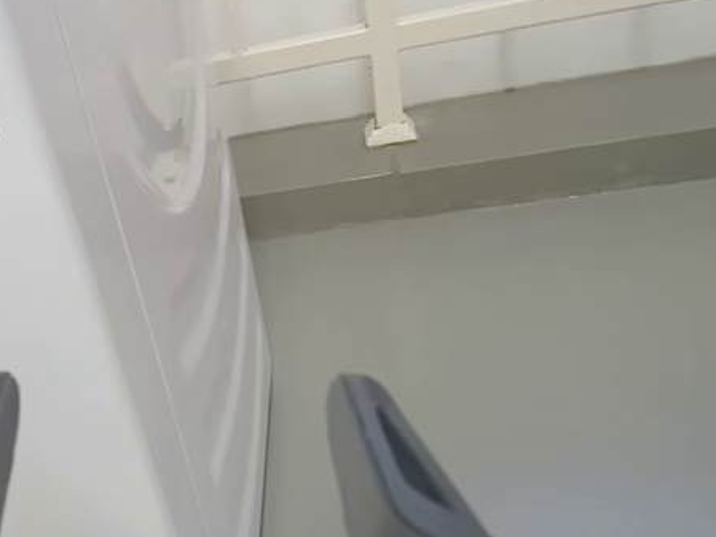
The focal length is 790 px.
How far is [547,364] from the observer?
0.86m

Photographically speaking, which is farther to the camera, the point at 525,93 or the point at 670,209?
the point at 525,93

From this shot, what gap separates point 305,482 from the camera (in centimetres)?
73.8

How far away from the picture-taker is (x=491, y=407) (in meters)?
0.81

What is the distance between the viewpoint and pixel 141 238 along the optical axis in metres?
0.40

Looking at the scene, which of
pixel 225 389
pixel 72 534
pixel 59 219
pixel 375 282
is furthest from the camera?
pixel 375 282

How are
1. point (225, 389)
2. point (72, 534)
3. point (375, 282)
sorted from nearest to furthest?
point (72, 534)
point (225, 389)
point (375, 282)

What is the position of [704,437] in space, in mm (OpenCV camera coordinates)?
(287, 145, 753)

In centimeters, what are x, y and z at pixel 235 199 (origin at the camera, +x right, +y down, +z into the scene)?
(-11.3, -6.3, 73.1)

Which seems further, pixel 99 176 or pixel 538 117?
pixel 538 117

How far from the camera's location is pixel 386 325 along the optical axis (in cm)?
95.2

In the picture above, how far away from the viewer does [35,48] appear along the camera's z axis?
0.952ft

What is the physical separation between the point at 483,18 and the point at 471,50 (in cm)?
9.0

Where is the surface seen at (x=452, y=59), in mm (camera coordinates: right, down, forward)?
(138, -315, 1254)

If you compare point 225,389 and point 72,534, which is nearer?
point 72,534

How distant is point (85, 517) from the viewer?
39.6cm

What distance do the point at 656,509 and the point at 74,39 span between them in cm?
58.0

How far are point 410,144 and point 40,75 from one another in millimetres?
934

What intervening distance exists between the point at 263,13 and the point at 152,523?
88.9 cm

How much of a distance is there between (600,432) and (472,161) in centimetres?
47.5

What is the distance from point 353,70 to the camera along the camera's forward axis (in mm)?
1192

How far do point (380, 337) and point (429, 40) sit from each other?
0.46 metres

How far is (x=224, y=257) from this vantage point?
63.8cm
